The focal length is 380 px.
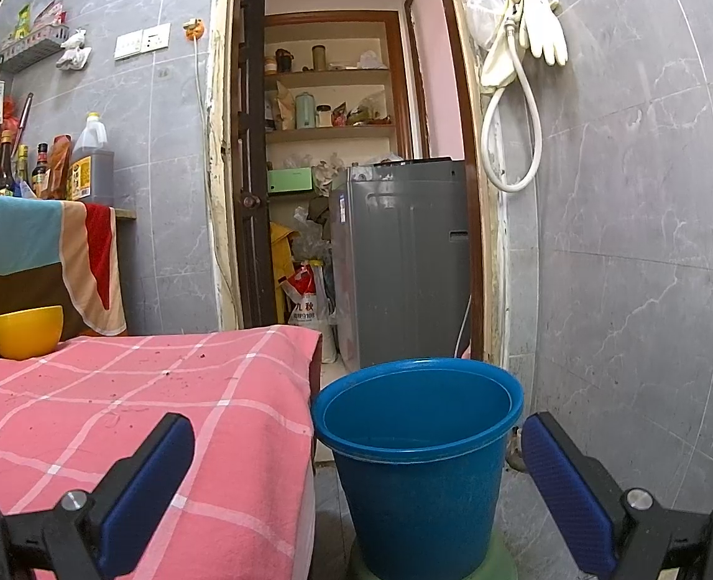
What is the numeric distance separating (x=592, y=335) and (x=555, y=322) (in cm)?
16.2

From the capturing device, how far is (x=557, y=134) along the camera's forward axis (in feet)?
2.597

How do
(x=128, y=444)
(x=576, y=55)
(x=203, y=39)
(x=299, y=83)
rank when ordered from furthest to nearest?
1. (x=299, y=83)
2. (x=203, y=39)
3. (x=576, y=55)
4. (x=128, y=444)

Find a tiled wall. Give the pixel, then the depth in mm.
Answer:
(671, 256), 491 mm

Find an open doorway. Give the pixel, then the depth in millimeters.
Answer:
[348,175], 1263 millimeters

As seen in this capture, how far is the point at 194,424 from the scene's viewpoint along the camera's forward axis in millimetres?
243

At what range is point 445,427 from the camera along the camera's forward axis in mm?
568

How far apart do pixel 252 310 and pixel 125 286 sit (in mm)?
882

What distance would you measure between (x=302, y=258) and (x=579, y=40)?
160.0 cm

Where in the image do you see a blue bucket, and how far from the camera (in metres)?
(416, 462), 0.334 metres

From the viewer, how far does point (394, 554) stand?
396mm

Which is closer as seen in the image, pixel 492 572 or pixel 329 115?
pixel 492 572

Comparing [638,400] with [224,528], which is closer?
[224,528]

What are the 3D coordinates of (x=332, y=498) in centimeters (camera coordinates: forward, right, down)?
(83.6, -5.9, 51.0)

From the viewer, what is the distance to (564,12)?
2.041ft

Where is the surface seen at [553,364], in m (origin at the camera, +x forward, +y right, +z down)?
(0.908, 0.526, 0.194)

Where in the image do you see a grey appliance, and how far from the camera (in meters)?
[404, 250], 1.325 meters

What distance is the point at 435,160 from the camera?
130.9 cm

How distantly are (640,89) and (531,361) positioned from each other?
2.556ft

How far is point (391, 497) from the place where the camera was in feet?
1.193

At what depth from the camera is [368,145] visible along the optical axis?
221.2 cm
